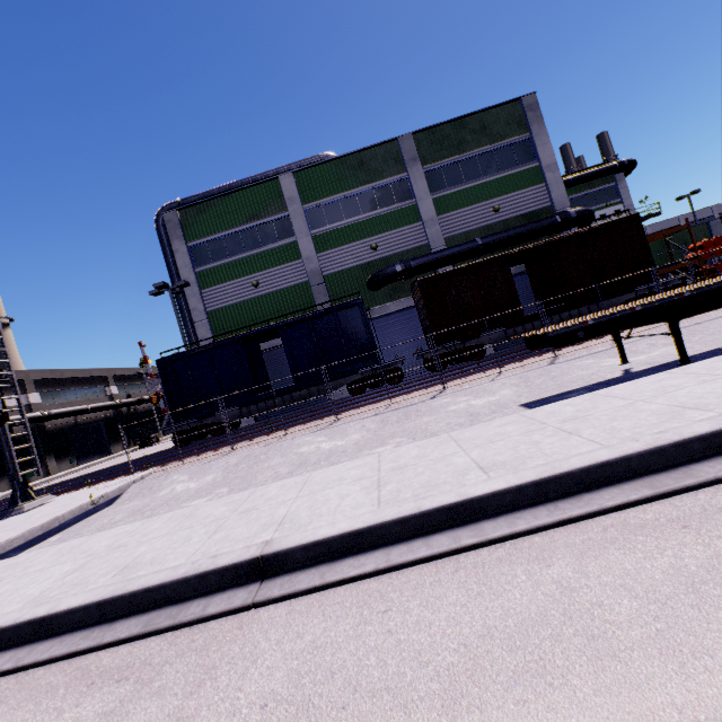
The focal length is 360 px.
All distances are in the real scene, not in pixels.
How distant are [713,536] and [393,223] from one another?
75.3ft

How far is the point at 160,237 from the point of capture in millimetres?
24625

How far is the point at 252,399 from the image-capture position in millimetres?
18141

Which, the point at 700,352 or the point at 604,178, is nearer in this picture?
the point at 700,352

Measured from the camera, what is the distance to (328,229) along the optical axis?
23.3 meters

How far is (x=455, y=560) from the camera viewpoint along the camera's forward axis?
10.1 ft

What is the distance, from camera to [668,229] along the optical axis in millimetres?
21953

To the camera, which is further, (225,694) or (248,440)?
(248,440)

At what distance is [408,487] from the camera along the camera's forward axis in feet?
14.1

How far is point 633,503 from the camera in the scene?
3074 mm

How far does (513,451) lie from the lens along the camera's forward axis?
4.47 meters

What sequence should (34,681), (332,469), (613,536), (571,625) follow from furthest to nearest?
(332,469) → (34,681) → (613,536) → (571,625)

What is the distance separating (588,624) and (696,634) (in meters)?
0.49

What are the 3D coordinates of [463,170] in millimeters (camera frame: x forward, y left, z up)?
(23062, -6522, 12144)

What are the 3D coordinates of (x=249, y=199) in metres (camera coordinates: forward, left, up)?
(23.61, 7.27, 10.59)

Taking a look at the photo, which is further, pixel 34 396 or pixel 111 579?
pixel 34 396

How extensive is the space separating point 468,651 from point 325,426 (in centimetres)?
1109

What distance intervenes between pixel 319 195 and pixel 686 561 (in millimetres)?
24684

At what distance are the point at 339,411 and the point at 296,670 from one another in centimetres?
1208

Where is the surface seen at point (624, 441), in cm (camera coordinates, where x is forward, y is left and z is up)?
(374, -273, -84)

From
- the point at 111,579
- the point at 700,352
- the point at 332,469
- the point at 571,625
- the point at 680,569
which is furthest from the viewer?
the point at 700,352

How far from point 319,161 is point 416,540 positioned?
24.6 metres

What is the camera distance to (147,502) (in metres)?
10.6
